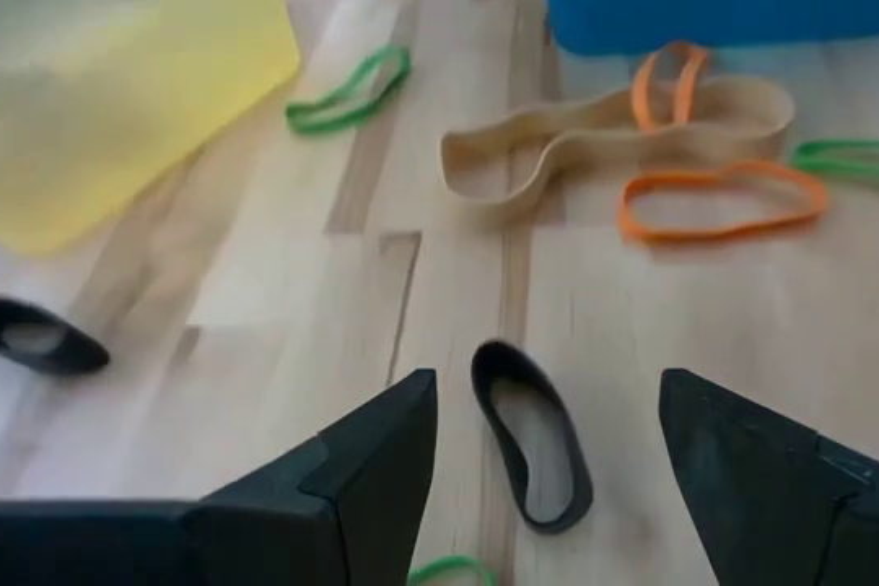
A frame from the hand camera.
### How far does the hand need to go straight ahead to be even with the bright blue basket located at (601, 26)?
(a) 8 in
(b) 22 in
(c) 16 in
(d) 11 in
a

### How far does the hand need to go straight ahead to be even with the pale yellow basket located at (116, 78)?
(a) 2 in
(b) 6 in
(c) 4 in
b

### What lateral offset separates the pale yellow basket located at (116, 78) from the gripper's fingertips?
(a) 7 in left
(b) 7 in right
a

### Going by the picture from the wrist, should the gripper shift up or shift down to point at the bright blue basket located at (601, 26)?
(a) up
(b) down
a

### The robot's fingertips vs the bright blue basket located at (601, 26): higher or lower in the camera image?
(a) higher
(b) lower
b

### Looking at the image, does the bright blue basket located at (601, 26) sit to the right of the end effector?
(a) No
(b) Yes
b

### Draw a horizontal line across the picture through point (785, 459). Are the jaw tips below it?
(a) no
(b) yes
a

